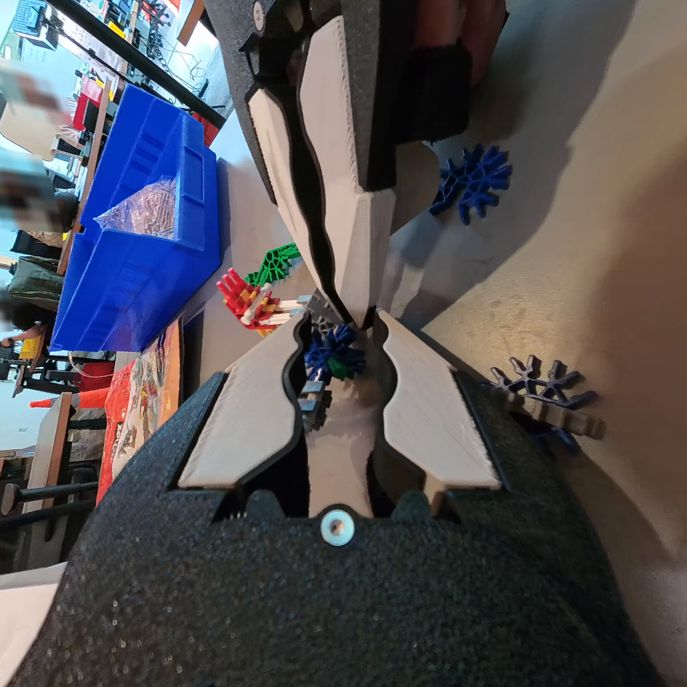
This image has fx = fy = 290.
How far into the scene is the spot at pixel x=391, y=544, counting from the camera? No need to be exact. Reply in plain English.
About 5 centimetres from the camera.
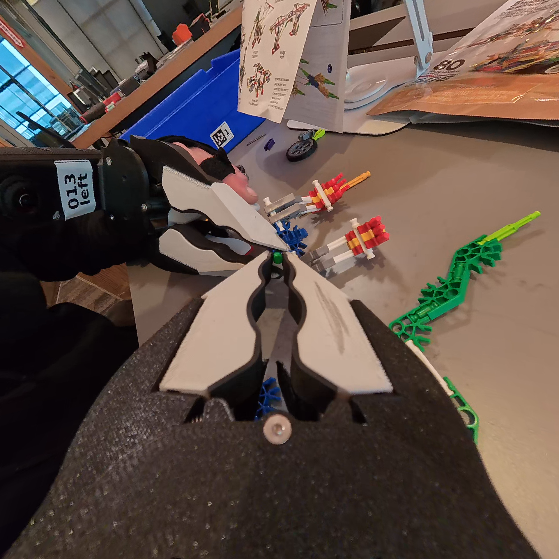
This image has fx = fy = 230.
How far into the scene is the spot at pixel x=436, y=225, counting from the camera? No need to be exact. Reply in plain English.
About 19 centimetres from the camera.
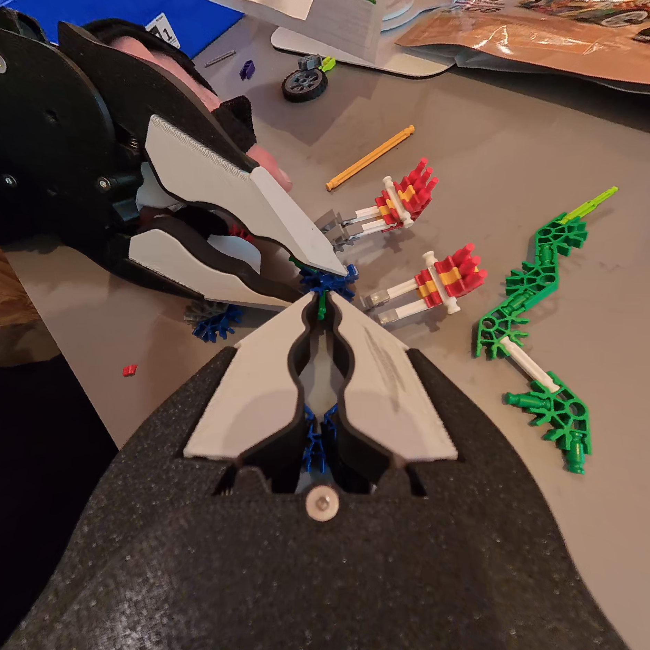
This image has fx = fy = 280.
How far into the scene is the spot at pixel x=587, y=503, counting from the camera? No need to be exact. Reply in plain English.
About 12 centimetres from the camera.
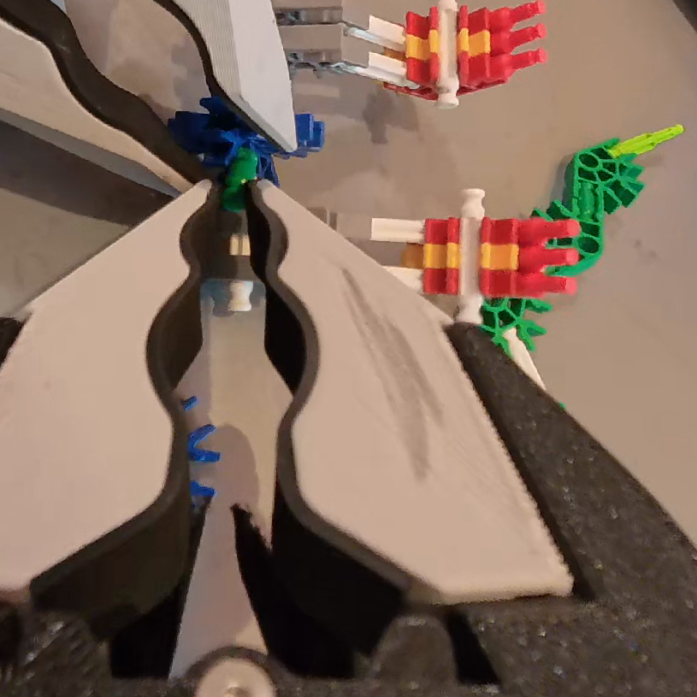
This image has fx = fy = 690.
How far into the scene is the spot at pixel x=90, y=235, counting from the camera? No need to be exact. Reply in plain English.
About 16 centimetres from the camera.
